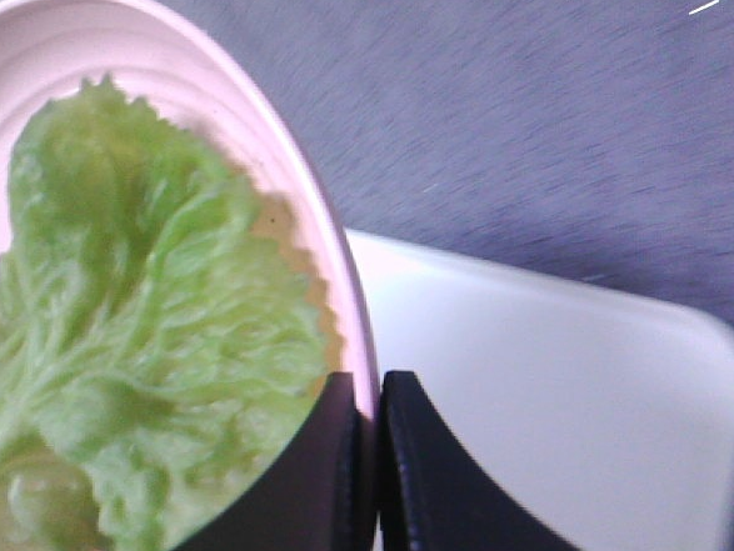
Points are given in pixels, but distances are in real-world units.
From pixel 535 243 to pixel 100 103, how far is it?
24.6 cm

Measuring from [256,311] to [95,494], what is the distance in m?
0.057

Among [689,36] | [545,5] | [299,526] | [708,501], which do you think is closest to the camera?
[299,526]

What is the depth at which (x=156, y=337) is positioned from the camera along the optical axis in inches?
5.88

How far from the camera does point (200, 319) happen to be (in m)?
0.146

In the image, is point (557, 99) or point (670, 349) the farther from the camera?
point (557, 99)

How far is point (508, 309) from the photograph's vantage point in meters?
0.327

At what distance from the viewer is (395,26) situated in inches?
19.24

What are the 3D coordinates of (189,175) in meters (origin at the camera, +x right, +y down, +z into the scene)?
(-0.043, -0.024, 0.151)

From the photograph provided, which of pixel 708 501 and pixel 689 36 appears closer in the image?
pixel 708 501

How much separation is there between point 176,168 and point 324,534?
109 millimetres

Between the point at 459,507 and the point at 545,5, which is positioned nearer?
the point at 459,507

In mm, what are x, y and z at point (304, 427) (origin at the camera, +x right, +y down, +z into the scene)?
(-9, 23, 94)

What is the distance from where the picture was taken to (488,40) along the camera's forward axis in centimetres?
43.6

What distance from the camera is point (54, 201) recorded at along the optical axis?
0.498ft

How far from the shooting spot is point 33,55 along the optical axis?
0.168 m

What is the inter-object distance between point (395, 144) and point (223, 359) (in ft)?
1.011

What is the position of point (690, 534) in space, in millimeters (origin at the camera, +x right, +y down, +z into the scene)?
(127, 102, 247)

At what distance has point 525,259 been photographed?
1.117ft

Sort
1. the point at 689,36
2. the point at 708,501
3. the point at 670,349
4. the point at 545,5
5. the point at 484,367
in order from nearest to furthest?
the point at 708,501
the point at 670,349
the point at 484,367
the point at 689,36
the point at 545,5

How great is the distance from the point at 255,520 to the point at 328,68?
47.4 centimetres

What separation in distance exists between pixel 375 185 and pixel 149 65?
268mm

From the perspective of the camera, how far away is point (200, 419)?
0.143 m
